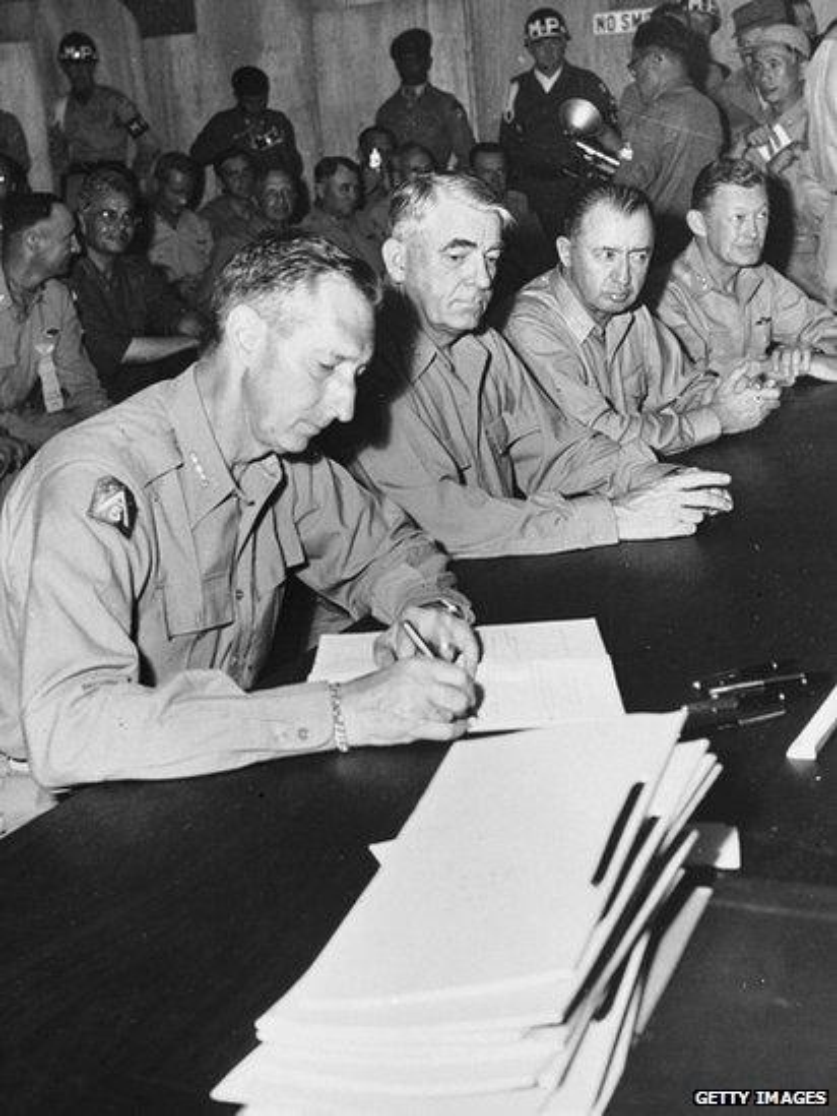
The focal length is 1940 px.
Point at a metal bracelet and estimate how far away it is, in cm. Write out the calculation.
Position in the image: (338, 718)
Edges: (334, 684), (344, 751)
Span in pixels = sqrt((344 - 334)^2 + (751 - 684)^2) = 68 px
Physical span: about 7.2 cm
Depth = focal length * physical span / span in pixels = 1940 * 7.2 / 68 = 205.4 cm
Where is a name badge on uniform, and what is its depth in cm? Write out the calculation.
Position in the image: (49, 370)
Edges: (45, 330), (53, 411)
Span in pixels = sqrt((53 - 45)^2 + (411 - 330)^2) = 81 px
Physical span: about 18.6 cm
Depth = focal length * physical span / span in pixels = 1940 * 18.6 / 81 = 445.5 cm
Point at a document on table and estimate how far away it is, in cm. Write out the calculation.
Position in the image: (512, 673)
Edges: (317, 657), (614, 682)
Span in pixels = sqrt((614 - 317)^2 + (682 - 657)^2) = 298 px
Physical span: about 33.5 cm
Depth = focal length * physical span / span in pixels = 1940 * 33.5 / 298 = 218.1 cm
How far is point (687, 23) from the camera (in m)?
6.04
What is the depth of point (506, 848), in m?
1.67
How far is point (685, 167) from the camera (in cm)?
524.3
